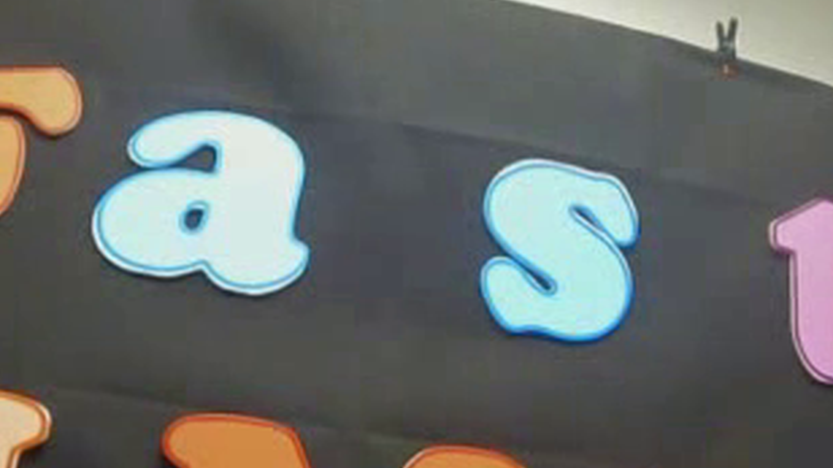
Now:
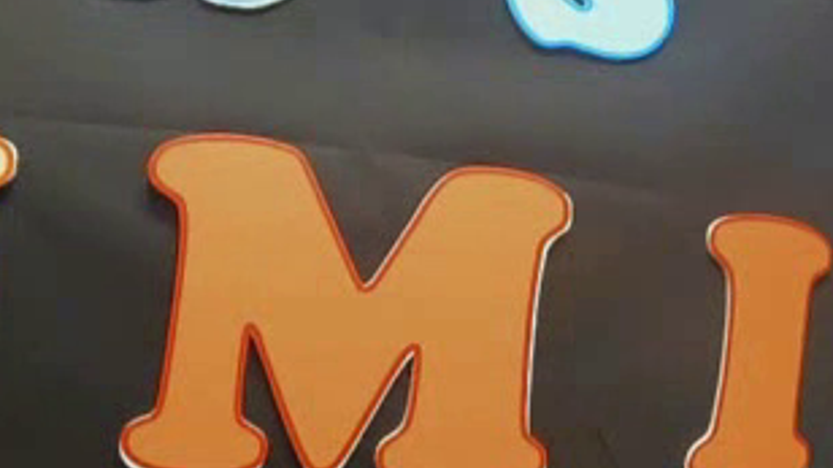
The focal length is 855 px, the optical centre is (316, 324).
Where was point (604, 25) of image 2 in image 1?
[567, 308]
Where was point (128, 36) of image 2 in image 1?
[147, 311]
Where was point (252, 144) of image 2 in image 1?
[252, 424]
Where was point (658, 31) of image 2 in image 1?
[616, 310]
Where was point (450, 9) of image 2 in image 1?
[431, 294]
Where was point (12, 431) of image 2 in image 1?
out of view
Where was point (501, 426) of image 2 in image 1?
out of view
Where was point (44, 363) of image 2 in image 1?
out of view
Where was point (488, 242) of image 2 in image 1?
out of view
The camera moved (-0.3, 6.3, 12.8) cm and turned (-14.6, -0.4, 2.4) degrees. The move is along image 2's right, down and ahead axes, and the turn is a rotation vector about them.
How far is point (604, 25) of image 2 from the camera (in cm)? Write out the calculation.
Match in image 1: (567, 308)
Lens distortion: too large to triangulate
Depth by eye ≈ 76.7 cm
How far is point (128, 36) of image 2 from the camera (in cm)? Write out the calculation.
Match in image 1: (147, 311)
Lens distortion: too large to triangulate
Depth by eye ≈ 69.2 cm
